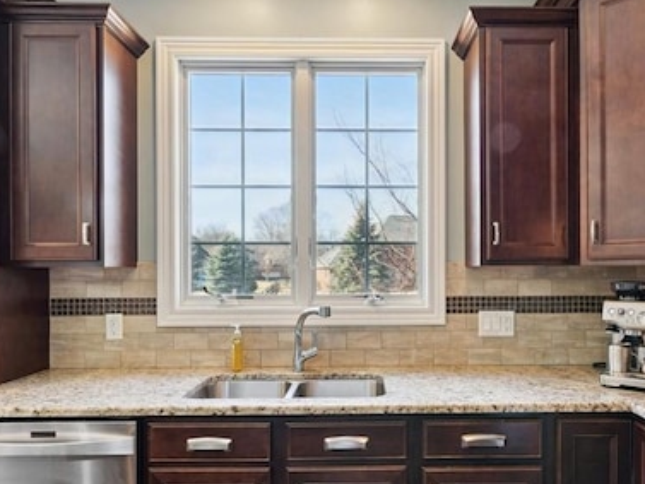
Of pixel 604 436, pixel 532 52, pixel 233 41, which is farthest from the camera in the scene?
pixel 233 41

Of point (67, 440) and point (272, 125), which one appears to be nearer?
point (67, 440)

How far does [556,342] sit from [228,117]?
1906 millimetres

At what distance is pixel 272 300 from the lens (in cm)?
269

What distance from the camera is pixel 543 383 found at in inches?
82.8

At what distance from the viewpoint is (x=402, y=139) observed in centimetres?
272

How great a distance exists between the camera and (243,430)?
6.21 ft

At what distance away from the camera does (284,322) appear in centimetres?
261

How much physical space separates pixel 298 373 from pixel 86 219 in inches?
42.4

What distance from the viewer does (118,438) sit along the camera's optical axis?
1.89 meters

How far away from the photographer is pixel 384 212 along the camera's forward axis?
8.90 ft

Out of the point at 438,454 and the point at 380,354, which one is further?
the point at 380,354

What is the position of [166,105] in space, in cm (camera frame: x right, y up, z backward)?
(-71, 63, -272)

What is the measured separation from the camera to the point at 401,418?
6.13 feet

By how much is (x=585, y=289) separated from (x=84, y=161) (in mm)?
2266

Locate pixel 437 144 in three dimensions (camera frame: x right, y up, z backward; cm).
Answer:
(54, 45, -262)

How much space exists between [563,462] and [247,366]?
4.68 feet

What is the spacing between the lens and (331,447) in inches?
73.6

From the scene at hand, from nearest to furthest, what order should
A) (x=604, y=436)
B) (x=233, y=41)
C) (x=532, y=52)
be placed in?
(x=604, y=436)
(x=532, y=52)
(x=233, y=41)

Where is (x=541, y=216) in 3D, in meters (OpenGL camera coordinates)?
(0.90, 0.10, -2.22)

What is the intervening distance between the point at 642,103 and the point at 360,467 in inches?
64.4

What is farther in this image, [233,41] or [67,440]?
[233,41]

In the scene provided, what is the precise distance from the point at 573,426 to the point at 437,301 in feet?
2.96
